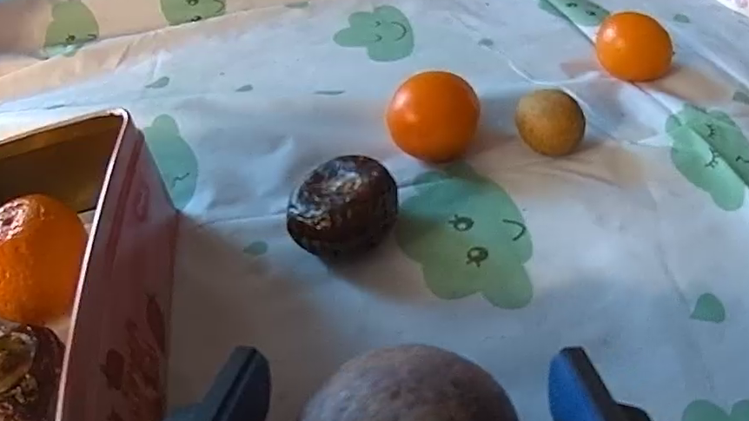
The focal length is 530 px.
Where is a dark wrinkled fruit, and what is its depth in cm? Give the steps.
Position in the image: (341, 206)
Endpoints: (309, 252), (382, 164)
Apparent size = sqrt((382 - 309)^2 + (252 - 164)^2) = 114 px
Real size: about 3.6 cm
Depth = focal length * real size / apparent size = 530 * 3.6 / 114 = 16.7 cm
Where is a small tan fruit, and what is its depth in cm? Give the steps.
Position in the image: (550, 121)
Endpoints: (514, 122), (586, 122)
Apparent size = 586 - 514 = 72 px
Real size: about 2.8 cm
Depth = focal length * real size / apparent size = 530 * 2.8 / 72 = 20.6 cm
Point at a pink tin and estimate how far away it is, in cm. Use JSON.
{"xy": [131, 236], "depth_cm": 14.0}
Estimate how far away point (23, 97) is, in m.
0.255
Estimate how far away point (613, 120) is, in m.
0.219
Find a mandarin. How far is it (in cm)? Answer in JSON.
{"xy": [27, 255], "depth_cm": 13.5}
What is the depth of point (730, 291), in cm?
15.3
